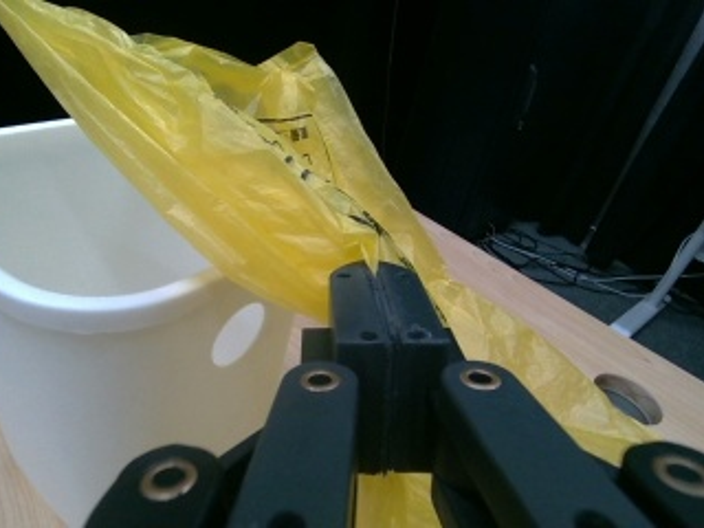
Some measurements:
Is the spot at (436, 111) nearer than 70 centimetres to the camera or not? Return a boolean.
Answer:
False
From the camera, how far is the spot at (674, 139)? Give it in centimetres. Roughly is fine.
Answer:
Looks like 174 centimetres.
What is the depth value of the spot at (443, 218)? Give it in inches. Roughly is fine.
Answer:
67 inches, roughly.
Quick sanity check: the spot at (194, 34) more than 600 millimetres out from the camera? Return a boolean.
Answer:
True
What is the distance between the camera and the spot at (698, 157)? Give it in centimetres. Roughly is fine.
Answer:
Estimated at 172 centimetres.
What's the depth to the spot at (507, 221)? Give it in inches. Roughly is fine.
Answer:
Roughly 79 inches from the viewpoint.
